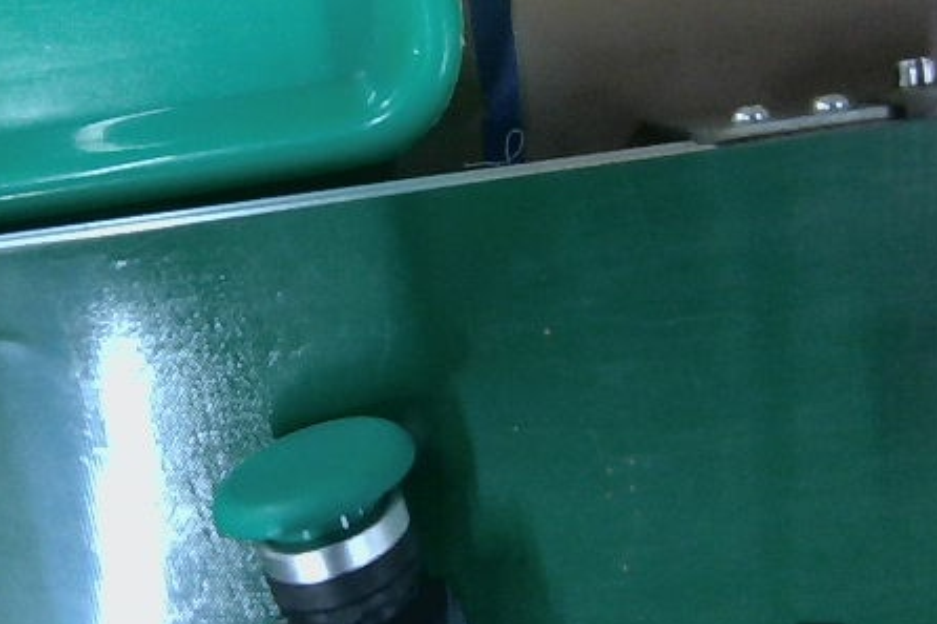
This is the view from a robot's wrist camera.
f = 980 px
From end to end, how long is the domed green cap, in mm?
Answer:
about 40 mm
Distance, the glossy dark-green conveyor belt at (727,396) to the domed green cap at (307,490), in mm?
Answer:
about 82 mm
